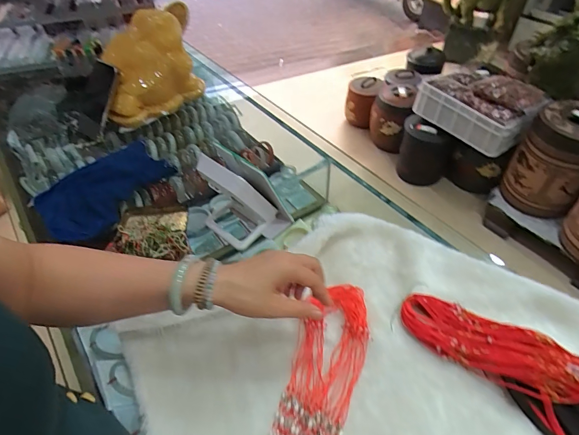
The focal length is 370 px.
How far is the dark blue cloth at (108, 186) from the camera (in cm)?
72.7
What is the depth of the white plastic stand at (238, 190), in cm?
59.8
